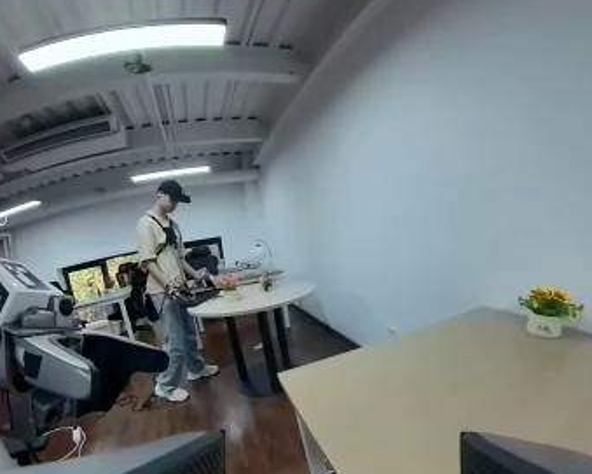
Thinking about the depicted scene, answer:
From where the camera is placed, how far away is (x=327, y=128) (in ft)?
8.615

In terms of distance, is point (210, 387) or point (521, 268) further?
point (210, 387)

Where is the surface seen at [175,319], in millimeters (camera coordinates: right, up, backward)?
(-1083, -670, -2211)

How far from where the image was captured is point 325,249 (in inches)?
113.20

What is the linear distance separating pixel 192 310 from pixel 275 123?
330.3cm

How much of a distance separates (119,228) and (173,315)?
14.437 feet

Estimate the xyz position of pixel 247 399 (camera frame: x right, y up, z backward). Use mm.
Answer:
(-452, -1296, -1906)

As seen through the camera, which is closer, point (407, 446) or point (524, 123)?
point (407, 446)

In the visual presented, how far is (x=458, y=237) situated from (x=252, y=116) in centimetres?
439.1

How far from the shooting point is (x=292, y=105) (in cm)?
333.8

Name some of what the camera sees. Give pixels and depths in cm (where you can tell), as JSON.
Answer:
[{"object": "table", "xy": [484, 373], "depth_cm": 52.8}, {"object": "standing person", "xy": [163, 287]}]

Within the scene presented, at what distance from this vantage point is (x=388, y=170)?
5.841ft

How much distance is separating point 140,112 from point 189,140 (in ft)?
3.054

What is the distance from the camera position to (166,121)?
426.3 cm

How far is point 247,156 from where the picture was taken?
635.6 centimetres

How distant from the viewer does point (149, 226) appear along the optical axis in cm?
225.5

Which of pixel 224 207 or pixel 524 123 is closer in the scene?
pixel 524 123

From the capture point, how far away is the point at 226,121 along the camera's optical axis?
4720mm
